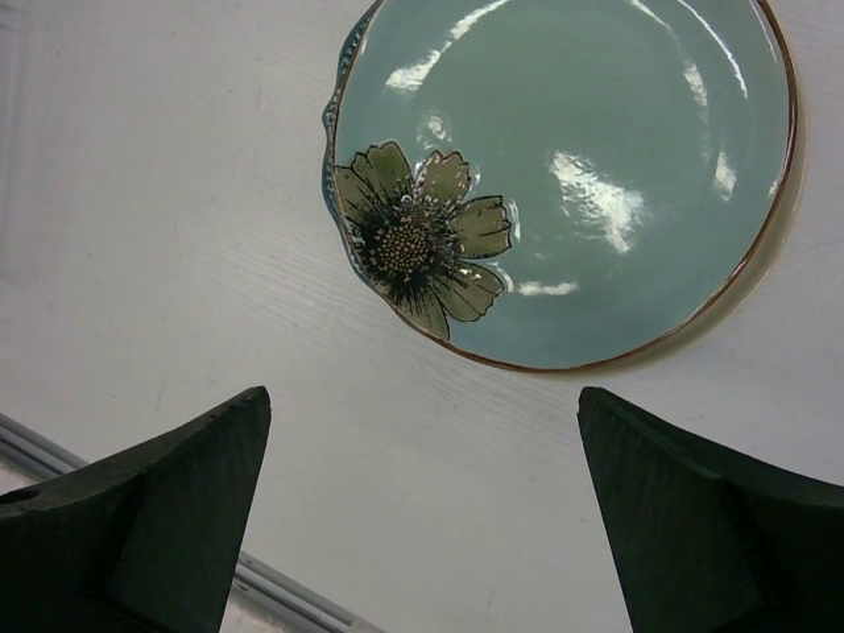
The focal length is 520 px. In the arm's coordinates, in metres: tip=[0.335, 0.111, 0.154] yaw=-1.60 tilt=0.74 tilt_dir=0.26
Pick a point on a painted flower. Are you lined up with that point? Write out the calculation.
Painted flower: pixel (412, 247)
Going straight down, the gripper lands at: (478, 341)
Offset right in the picture ≈ -0.034 m
Offset up in the picture ≈ 0.044 m
Picture right, in the arm's axes = (cos(yaw), sin(yaw)) = (cos(-1.60), sin(-1.60)) = (-0.029, -1.000)
Picture up, in the arm's axes = (-sin(yaw), cos(yaw)) = (1.000, -0.029)
Move = offset right × picture right + offset up × picture up = -0.034 × (-0.029, -1.000) + 0.044 × (1.000, -0.029) = (0.045, 0.033) m
New position = tip + move = (0.335, 0.111) + (0.045, 0.033) = (0.380, 0.144) m
Distance to move = √(0.045² + 0.033²) = 0.056 m
Lined up (within 0.02 m)? 0.056 ≥ 0.02, so no
